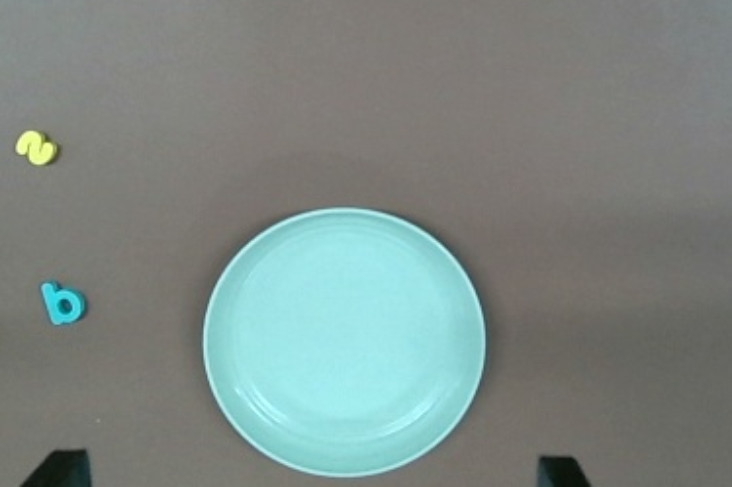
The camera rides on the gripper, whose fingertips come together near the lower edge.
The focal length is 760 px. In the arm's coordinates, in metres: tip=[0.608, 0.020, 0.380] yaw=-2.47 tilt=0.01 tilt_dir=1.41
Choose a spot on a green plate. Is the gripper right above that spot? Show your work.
Green plate: pixel (343, 341)
Spot straight below the gripper: (353, 218)
Gap right in the picture ≈ -0.009 m
Gap up in the picture ≈ -0.092 m
Picture right, in the arm's axes = (cos(yaw), sin(yaw)) = (cos(-2.47), sin(-2.47)) = (-0.783, -0.622)
Picture up, in the arm's axes = (-sin(yaw), cos(yaw)) = (0.622, -0.783)
Move = gap right * picture right + gap up * picture up = -0.009 * (-0.783, -0.622) + (-0.092) * (0.622, -0.783) = (-0.050, 0.078) m
Goal = tip + move = (0.608, 0.020) + (-0.050, 0.078) = (0.558, 0.098) m
Distance to move = sqrt((-0.050)^2 + 0.078^2) = 0.093 m
Lined up (within 0.02 m)? 0.093 >= 0.02, so no
